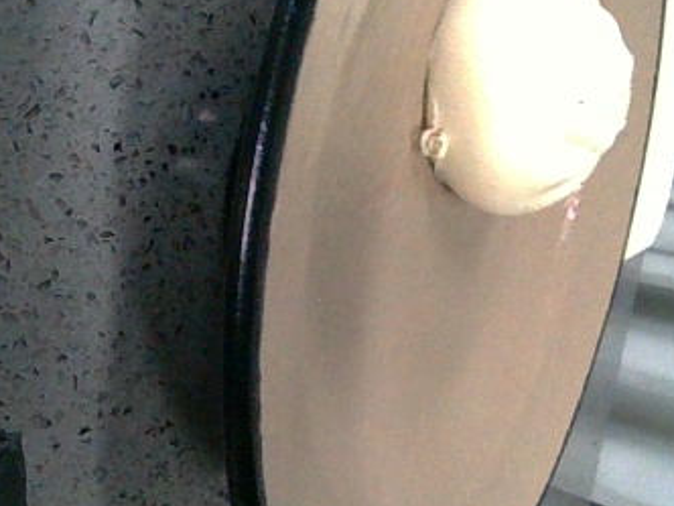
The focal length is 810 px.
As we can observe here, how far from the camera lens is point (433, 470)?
0.217 m

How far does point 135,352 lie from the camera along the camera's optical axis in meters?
0.152

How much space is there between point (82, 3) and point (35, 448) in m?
0.075

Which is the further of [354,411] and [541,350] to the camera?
[541,350]

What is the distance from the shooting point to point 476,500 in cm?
22.6

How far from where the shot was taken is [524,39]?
17.1cm

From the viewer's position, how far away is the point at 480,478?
23.1cm

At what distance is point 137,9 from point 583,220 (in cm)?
17.7

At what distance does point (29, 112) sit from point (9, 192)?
0.013m

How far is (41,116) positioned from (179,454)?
0.081 m

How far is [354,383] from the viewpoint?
0.186m

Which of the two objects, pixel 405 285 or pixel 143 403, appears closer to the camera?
pixel 143 403

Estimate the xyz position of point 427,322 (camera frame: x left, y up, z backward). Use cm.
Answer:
(-2.4, -1.9, -22.1)

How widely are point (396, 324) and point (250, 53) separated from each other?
7.8 centimetres

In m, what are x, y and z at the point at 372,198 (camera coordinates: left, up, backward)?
(-0.008, 0.012, -0.180)

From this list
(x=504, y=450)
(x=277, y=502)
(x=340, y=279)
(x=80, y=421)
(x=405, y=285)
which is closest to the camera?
(x=277, y=502)

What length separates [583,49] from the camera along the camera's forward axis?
6.82 inches

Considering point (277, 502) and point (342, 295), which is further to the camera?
point (342, 295)

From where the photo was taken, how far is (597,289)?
273 mm

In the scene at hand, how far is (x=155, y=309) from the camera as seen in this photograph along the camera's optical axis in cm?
15.4

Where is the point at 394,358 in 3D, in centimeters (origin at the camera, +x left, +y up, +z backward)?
(-1.4, -2.7, -20.8)

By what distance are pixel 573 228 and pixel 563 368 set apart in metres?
0.045

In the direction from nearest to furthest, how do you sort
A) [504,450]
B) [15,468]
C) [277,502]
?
[15,468], [277,502], [504,450]
